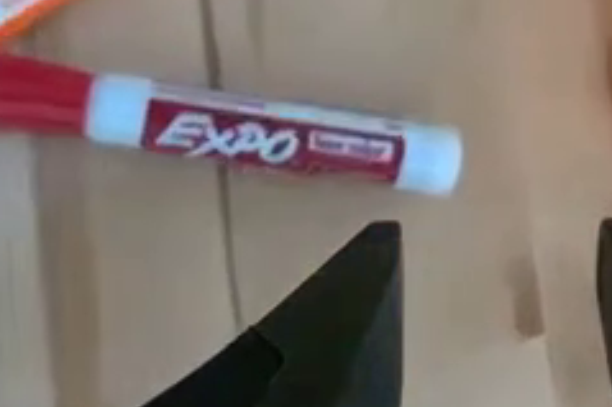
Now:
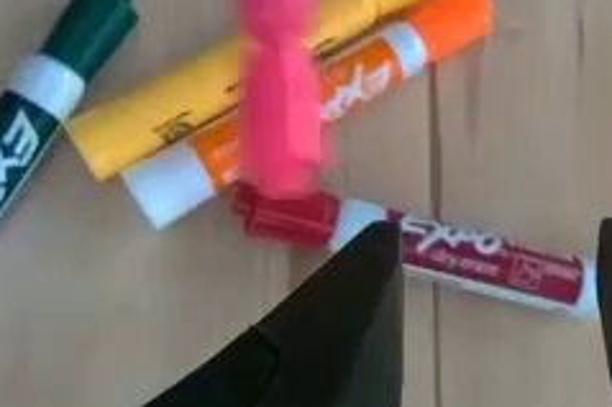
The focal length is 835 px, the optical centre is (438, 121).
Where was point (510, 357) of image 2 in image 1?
hidden
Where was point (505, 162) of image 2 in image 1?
[306, 82]
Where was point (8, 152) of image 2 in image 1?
out of view
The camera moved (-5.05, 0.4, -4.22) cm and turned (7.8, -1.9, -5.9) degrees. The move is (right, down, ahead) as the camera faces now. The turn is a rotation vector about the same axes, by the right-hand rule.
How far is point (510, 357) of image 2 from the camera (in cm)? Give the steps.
Same point in image 1: hidden, so can't triangulate
Depth by eye: about 25.7 cm
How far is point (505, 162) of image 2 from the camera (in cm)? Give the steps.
Same point in image 1: (306, 82)
Lens distortion: small
With the camera's turn undone = (306, 82) rotated by (-7.8, 1.9, 5.9) degrees = (333, 184)
Shift in x = 333 - 505 = -172 px
Pixels from centre = 333 - 438 = -105 px
Depth = (focal length * move right - pixels from centre * move ahead) / shift = (835 * (-5.05) - (-105) * (-4.22)) / (-172) = (-4216.75 - 443.1) / (-172) = -4659.85 / (-172) = 27.1 cm
